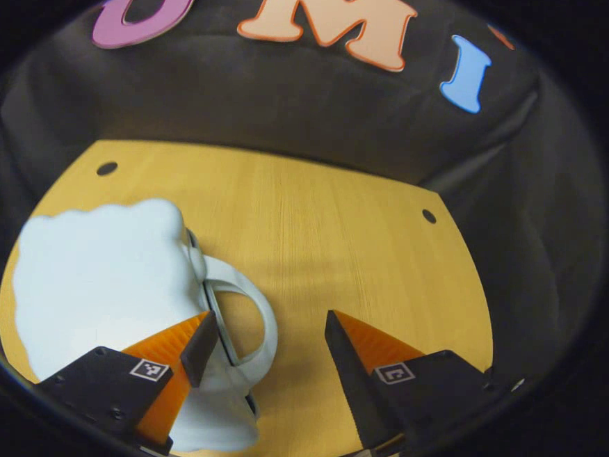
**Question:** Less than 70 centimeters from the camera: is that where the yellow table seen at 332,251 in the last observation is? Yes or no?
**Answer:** yes

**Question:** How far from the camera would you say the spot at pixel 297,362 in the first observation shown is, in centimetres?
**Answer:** 23.4 centimeters

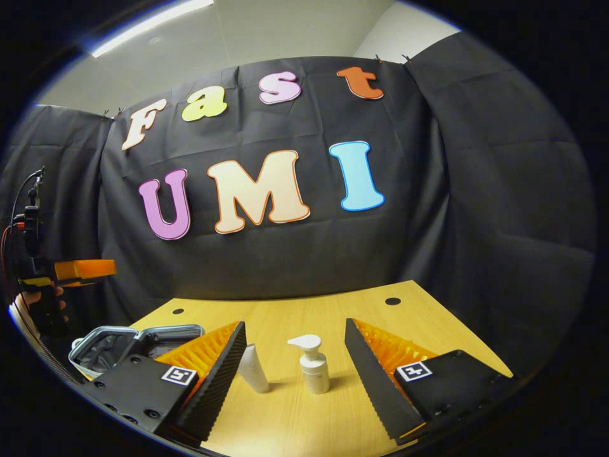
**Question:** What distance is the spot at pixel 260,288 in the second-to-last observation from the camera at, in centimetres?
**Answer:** 28.9 centimeters

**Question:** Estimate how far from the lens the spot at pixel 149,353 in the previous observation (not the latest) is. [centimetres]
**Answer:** 7.4 centimeters

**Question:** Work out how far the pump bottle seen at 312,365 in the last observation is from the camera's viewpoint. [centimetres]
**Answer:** 27.0 centimeters

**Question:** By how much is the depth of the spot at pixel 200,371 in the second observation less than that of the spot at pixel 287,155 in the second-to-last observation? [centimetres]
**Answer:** 42.4 centimeters

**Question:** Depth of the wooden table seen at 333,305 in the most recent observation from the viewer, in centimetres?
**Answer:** 69.4 centimeters

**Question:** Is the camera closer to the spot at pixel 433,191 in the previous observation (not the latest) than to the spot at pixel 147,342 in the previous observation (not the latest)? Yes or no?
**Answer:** no

